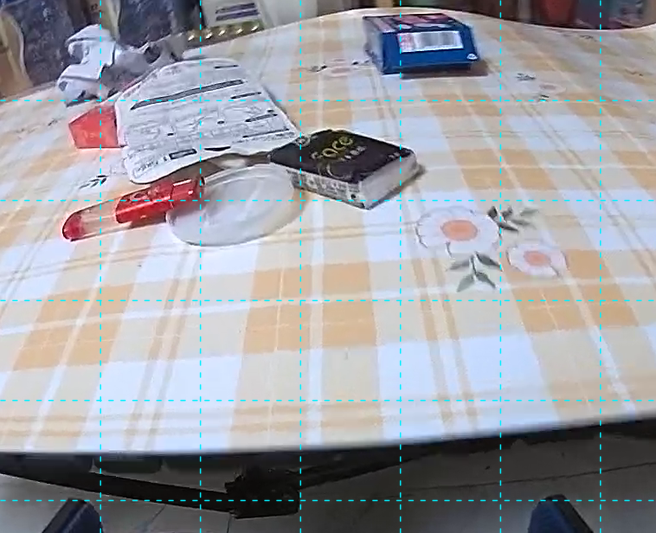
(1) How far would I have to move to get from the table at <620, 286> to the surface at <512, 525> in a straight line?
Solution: around 517 millimetres
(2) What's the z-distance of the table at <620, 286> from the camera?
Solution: around 202 millimetres
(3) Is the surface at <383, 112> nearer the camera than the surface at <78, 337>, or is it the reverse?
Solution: the surface at <78, 337>
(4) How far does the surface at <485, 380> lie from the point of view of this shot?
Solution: around 171 millimetres
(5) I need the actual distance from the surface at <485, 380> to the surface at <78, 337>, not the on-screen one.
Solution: around 165 millimetres
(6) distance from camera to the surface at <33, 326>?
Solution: around 221 millimetres
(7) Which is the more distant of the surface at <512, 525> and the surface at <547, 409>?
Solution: the surface at <512, 525>
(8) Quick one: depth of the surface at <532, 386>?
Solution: around 167 millimetres
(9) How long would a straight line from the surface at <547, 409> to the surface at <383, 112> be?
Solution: around 262 millimetres
